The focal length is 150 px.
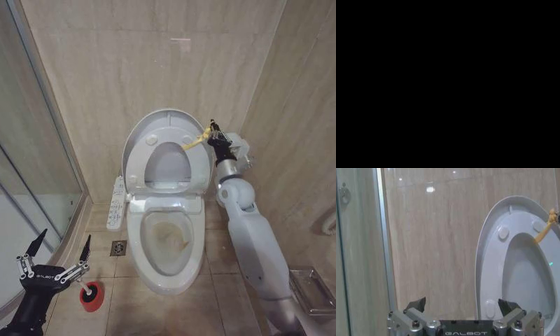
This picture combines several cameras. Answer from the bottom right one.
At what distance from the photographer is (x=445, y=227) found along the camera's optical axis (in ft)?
3.04

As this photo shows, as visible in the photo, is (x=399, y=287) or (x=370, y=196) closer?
(x=370, y=196)

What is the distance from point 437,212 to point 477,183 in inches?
11.13

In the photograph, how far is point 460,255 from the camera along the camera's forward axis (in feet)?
3.03

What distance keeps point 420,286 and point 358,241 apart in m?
0.38

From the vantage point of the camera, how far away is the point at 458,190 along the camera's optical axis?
0.93m

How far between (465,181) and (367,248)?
1.984 feet

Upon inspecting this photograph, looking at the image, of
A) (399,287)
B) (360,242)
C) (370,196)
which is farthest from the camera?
(399,287)

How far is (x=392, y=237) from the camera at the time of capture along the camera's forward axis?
92.2 cm

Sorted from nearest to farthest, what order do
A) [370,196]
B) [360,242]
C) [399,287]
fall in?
[360,242], [370,196], [399,287]

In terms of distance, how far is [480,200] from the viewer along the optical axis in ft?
3.07

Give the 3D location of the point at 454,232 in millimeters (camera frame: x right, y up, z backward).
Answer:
(37, 89, -926)

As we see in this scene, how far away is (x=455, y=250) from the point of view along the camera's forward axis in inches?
36.33

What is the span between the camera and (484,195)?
936 millimetres

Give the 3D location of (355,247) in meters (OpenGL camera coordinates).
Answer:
(-0.357, 0.013, -0.606)

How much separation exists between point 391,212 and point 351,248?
37.9 centimetres

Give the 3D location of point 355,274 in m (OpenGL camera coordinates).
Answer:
(-0.353, -0.065, -0.598)

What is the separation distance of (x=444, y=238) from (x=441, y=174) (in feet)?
0.96

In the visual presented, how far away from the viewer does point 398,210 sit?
0.92 meters

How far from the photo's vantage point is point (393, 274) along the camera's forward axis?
0.92 m

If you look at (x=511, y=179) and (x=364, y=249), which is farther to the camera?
(x=511, y=179)

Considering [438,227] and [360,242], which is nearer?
[360,242]

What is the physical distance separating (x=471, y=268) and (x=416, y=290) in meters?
0.34
